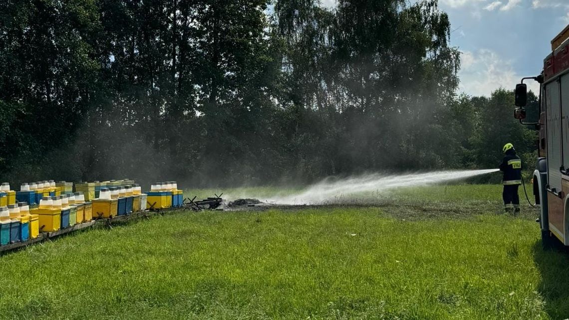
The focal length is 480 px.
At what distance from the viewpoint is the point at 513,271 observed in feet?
23.1

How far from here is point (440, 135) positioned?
36250 mm

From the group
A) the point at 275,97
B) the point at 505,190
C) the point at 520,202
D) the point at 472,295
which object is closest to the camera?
the point at 472,295

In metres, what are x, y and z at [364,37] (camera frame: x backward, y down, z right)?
(-35.78, -9.11, 5.91)

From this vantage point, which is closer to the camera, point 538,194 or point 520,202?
point 538,194

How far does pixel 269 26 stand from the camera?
3619 centimetres

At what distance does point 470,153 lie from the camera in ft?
145

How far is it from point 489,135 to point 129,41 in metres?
31.4

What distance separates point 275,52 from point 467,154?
2136cm

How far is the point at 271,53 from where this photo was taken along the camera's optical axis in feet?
113

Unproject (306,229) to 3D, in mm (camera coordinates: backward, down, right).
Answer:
(-11297, 1625, 509)

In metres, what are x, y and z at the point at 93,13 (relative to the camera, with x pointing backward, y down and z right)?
(-24.89, -7.57, -9.85)

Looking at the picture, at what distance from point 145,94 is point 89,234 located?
19.5m

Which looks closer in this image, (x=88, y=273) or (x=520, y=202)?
(x=88, y=273)

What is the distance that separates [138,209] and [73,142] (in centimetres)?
1506

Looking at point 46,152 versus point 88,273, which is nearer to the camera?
point 88,273

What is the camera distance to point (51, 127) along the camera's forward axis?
2548 cm

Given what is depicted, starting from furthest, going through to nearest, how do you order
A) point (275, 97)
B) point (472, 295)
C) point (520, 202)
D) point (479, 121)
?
point (479, 121) > point (275, 97) > point (520, 202) > point (472, 295)

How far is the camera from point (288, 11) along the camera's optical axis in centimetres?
3800

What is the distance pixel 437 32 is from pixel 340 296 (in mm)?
36190

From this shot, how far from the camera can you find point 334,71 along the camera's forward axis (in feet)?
123

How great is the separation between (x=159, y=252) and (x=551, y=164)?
21.8 ft

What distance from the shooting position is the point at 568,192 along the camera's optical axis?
5922 mm
